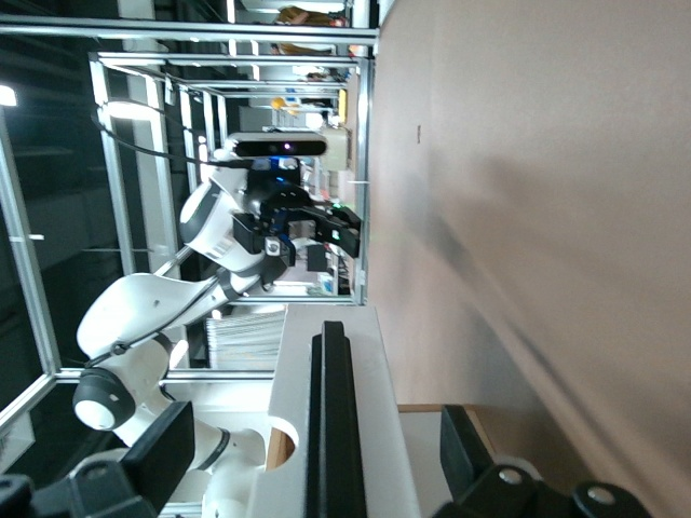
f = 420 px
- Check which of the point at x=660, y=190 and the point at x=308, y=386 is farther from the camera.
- The point at x=308, y=386
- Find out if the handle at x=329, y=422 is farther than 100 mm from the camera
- Yep
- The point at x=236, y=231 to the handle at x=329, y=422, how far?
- About 380 mm
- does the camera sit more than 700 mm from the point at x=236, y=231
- Nope
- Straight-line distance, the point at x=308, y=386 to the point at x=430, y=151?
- About 467 mm
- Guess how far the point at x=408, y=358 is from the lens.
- About 777 mm
